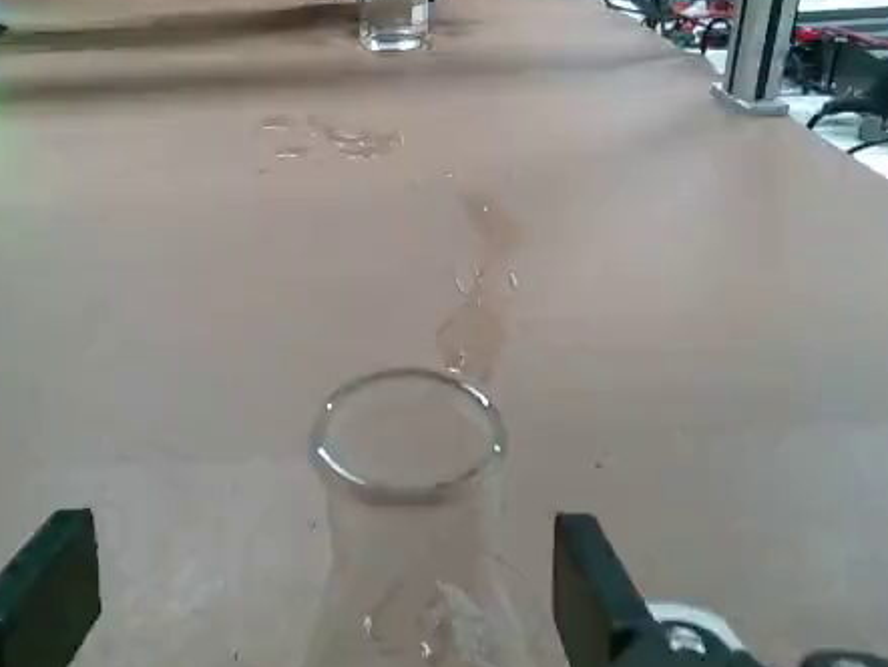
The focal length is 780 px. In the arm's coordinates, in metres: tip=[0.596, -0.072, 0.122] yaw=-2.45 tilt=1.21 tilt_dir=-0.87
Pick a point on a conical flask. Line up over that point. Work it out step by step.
Conical flask: pixel (418, 643)
Going straight down, the gripper lands: below the picture
Offset right in the picture ≈ 0.018 m
Offset up in the picture ≈ 0.056 m
Picture right, in the arm's axes = (cos(yaw), sin(yaw)) = (cos(-2.45), sin(-2.45)) = (-0.770, -0.638)
Picture up, in the arm's axes = (-sin(yaw), cos(yaw)) = (0.638, -0.770)
Move = offset right · picture right + offset up · picture up = 0.018 · (-0.770, -0.638) + 0.056 · (0.638, -0.770) = (0.022, -0.055) m
New position = tip + move = (0.596, -0.072) + (0.022, -0.055) = (0.618, -0.127) m
Distance to move = √(0.022² + (-0.055)²) = 0.059 m
Already lined up (within 0.02 m)? 0.059 ≥ 0.02, so no
